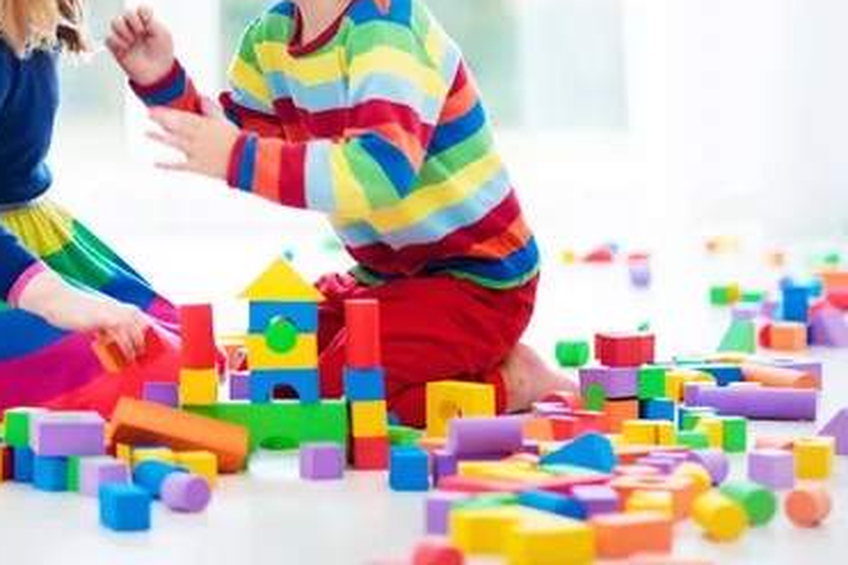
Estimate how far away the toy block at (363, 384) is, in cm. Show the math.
Edge pixels: (343, 384), (384, 384)
Physical size ≈ 3.6 cm
Size in pixels = 384 - 343 = 41 px
Focal length ≈ 3580 px
Distance = focal length · physical size / size in pixels = 3580 · 3.6 / 41 = 314.3 cm
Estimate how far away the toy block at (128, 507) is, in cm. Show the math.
Edge pixels: (98, 507), (151, 507)
Physical size ≈ 4.2 cm
Size in pixels = 151 - 98 = 53 px
Distance = focal length · physical size / size in pixels = 3580 · 4.2 / 53 = 283.7 cm
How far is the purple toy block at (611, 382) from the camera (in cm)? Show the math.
Edge pixels: (578, 381), (637, 381)
Physical size ≈ 5.4 cm
Size in pixels = 637 - 578 = 59 px
Distance = focal length · physical size / size in pixels = 3580 · 5.4 / 59 = 327.7 cm
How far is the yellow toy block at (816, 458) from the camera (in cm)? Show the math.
Edge pixels: (814, 436), (814, 480)
Physical size ≈ 3.6 cm
Size in pixels = 480 - 436 = 44 px
Distance = focal length · physical size / size in pixels = 3580 · 3.6 / 44 = 292.9 cm
